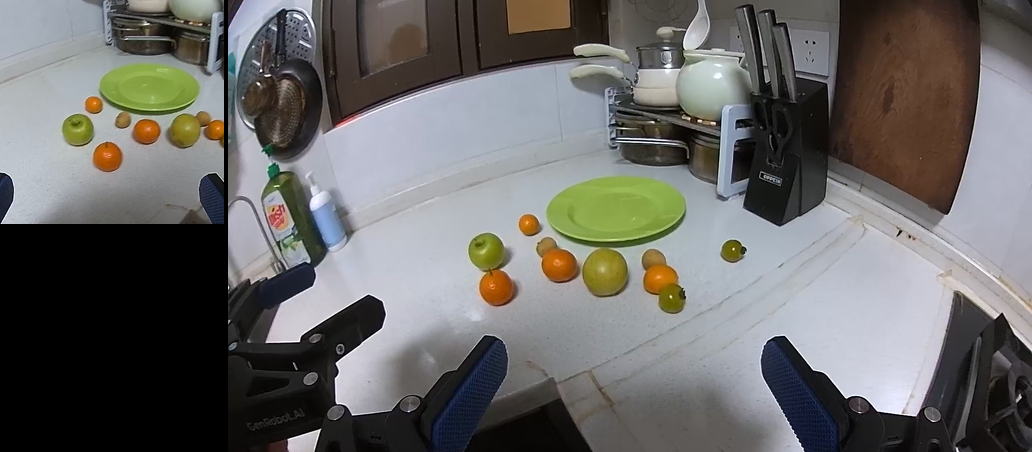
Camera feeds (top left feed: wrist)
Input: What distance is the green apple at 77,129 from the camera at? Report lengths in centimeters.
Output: about 33.5 cm
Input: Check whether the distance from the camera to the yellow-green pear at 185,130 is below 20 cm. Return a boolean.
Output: false
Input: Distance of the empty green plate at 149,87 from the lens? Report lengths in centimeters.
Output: about 50.6 cm
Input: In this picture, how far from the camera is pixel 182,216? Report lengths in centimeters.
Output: about 24.4 cm
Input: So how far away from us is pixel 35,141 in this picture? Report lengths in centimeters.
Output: about 37.3 cm
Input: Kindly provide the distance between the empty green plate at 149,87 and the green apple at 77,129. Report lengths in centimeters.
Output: about 23.3 cm
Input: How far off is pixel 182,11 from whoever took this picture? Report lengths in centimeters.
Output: about 52.4 cm
